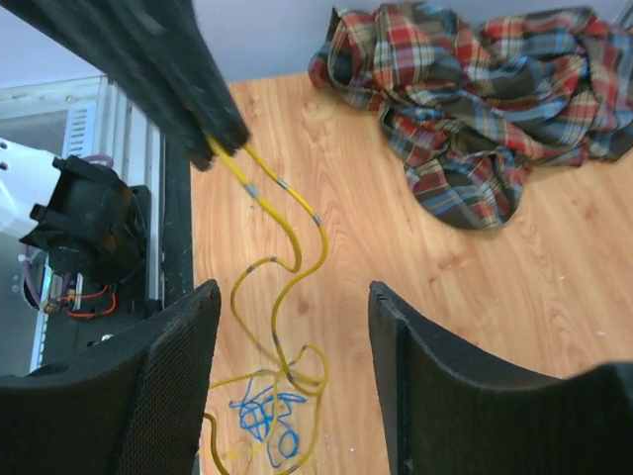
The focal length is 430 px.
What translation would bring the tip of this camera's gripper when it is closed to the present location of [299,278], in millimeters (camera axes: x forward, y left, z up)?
(316, 12, -26)

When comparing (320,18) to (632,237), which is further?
(320,18)

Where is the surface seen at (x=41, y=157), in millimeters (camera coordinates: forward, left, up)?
(336, 221, 64)

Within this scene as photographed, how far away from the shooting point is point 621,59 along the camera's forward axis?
51.7 cm

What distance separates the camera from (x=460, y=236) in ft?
1.59

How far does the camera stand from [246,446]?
39.1 cm

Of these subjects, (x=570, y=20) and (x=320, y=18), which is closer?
(x=570, y=20)

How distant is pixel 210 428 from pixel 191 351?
30 mm

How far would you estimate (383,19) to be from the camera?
0.50m

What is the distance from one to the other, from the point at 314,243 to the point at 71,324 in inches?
10.68

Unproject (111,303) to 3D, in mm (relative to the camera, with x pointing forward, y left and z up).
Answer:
(447, 217, -70)

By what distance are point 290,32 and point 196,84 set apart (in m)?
0.58

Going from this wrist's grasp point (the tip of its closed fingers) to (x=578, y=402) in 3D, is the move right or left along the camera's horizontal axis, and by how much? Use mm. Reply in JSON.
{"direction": "right", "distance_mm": 27}

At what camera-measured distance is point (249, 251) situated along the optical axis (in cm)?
48.2

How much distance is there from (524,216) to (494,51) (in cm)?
20.2

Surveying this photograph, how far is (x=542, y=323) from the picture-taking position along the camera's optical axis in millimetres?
436

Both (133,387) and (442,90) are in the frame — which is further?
(442,90)

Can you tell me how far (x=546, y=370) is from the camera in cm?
41.6

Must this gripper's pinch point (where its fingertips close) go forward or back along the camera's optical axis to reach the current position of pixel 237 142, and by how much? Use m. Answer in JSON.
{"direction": "back", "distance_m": 0.069}

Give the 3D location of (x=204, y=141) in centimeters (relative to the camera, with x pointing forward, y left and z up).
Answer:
(7.8, 2.1, 1.8)

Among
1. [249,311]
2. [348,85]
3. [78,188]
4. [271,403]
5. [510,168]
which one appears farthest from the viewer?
[348,85]

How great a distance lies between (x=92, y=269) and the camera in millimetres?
388

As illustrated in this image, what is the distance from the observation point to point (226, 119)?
7.6 centimetres

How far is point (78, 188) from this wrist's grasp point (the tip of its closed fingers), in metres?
0.29

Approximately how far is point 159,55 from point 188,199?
1.596 ft

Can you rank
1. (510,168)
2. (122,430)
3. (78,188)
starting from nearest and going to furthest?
(122,430), (78,188), (510,168)

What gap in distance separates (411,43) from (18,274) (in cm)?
52.2
